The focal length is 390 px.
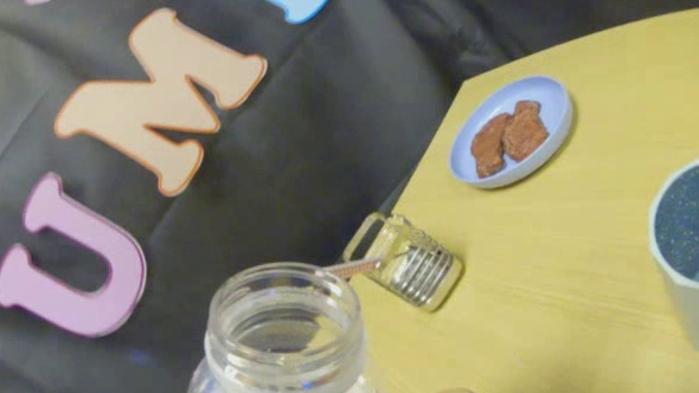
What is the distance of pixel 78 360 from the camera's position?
54.4 cm

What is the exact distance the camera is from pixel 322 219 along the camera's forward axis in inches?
28.42

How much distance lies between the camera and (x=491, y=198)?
0.454 metres

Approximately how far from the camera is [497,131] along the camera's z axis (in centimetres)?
51.6

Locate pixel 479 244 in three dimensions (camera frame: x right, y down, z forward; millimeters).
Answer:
(144, 55, 409)

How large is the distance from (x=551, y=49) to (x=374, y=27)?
384 millimetres

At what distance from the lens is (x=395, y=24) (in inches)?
31.64

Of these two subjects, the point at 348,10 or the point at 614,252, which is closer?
the point at 614,252

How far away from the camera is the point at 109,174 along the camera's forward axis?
1.987 ft

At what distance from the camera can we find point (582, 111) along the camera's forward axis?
41.4 cm

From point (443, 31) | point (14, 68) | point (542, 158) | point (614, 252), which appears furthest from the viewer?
point (443, 31)

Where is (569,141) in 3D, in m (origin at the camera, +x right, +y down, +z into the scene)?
(0.258, -0.085, 0.402)

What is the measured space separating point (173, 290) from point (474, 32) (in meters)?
0.952

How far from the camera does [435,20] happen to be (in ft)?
2.795

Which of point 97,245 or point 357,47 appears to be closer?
point 97,245

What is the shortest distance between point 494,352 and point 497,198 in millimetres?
221

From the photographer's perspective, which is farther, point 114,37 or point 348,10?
point 348,10

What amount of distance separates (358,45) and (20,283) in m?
0.881

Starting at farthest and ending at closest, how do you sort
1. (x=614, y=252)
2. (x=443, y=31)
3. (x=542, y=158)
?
(x=443, y=31), (x=542, y=158), (x=614, y=252)

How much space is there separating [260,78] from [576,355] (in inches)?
27.83

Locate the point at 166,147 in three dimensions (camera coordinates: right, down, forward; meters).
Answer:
(-0.323, -0.113, 0.644)

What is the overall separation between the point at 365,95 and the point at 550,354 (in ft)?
2.151

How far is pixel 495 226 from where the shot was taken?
0.409 m
